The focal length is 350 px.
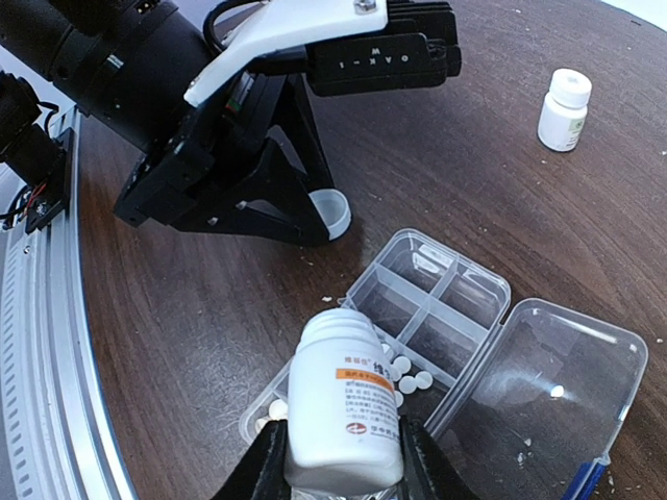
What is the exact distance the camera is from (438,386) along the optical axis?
14.5 centimetres

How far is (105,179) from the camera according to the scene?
298mm

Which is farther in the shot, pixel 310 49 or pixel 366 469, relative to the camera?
pixel 310 49

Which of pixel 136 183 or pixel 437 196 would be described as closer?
pixel 136 183

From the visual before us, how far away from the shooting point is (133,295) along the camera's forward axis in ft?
0.695

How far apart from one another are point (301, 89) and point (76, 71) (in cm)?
10.7

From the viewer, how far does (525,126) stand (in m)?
0.217

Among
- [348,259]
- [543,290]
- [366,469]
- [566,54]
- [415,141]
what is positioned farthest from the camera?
[566,54]

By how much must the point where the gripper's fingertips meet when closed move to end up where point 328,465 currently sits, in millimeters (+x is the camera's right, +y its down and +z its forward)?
(-4, -4, -21)

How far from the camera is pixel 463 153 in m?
0.215

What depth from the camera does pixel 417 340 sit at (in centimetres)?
15.1

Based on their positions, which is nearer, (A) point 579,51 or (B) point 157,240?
(B) point 157,240

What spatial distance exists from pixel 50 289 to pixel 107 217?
0.278 ft

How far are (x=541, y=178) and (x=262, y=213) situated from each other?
0.546ft

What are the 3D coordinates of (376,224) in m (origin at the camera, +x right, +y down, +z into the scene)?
(0.022, -0.013, 0.200)

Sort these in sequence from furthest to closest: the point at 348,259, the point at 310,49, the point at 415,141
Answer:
the point at 415,141 > the point at 348,259 > the point at 310,49

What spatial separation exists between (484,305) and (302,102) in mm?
133

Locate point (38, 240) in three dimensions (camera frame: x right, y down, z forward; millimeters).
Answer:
(-317, -8, 279)

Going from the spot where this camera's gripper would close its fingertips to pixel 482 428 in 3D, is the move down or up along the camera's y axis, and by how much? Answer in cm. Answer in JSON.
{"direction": "down", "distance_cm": 2.5}

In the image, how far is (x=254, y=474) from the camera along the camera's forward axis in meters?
0.065

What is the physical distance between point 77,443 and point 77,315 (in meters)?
0.097

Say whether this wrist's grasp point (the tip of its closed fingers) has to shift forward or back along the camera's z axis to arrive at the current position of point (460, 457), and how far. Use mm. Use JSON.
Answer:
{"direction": "forward", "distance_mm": 35}

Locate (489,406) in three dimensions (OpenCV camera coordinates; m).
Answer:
(0.067, 0.071, 0.136)

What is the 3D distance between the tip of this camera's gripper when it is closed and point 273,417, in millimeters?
68

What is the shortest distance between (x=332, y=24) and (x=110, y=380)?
0.226m

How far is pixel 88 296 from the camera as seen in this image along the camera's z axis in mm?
222

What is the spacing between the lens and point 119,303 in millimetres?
211
